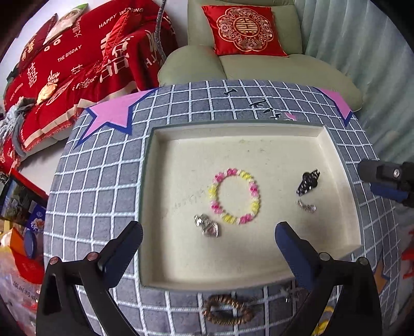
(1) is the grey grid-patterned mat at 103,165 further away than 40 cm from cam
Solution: Nope.
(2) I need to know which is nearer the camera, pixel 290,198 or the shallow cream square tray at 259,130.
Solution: Pixel 290,198.
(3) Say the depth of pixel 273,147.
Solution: 23.1 cm.
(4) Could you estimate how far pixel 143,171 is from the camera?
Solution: 18.5 cm.
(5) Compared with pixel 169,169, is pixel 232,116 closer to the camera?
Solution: Nope.
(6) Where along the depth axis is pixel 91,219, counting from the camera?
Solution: 19.0 cm.
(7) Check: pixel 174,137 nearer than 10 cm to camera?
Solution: Nope.
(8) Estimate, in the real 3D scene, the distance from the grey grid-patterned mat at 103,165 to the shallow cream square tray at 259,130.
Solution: 26.3 cm.
